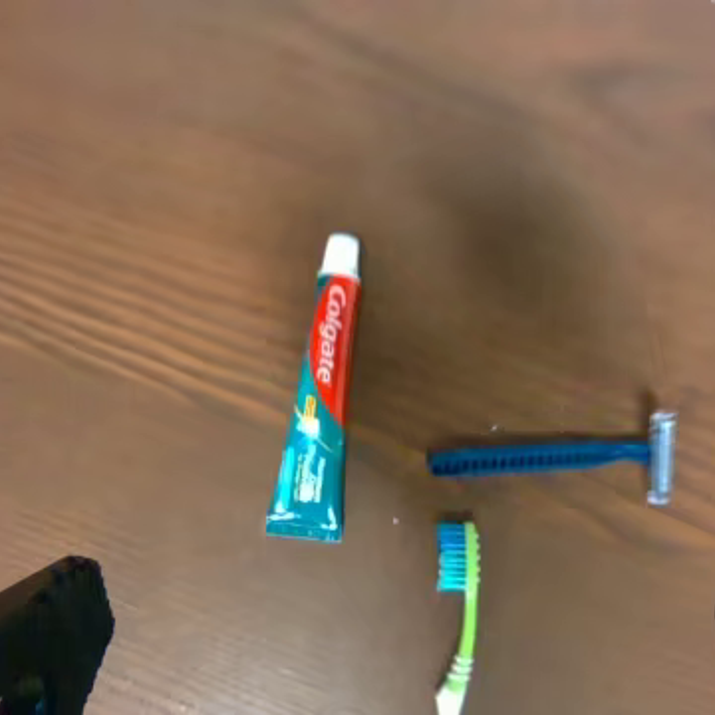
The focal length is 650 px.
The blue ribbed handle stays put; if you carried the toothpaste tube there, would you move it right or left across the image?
right
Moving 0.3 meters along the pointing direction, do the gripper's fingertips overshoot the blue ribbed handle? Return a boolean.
true
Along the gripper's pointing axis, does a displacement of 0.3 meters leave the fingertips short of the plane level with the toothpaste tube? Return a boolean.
false
